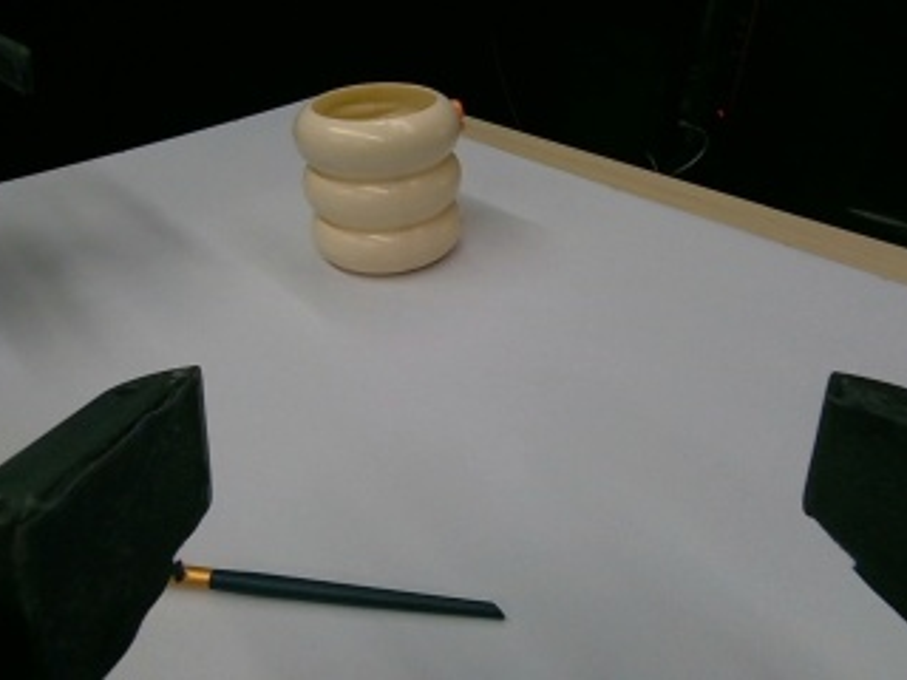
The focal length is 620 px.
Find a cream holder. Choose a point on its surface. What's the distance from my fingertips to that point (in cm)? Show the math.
Where the fingertips would meet: pixel (493, 375), depth ≈ 11.2 cm
Cream holder: pixel (375, 128), depth ≈ 34.8 cm
Forward = object depth − fingertip depth = 34.8 − 11.2 = 23.6 cm
Right of the fingertips ≈ -4.8 cm
Down from the fingertips ≈ -12.6 cm
Total distance = √(forward² + right² + down²) = √(23.6² + (-4.8)² + (-12.6)²) = 27.2 cm
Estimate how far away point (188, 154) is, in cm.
59.3
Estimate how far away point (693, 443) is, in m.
0.277
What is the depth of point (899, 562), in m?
0.076
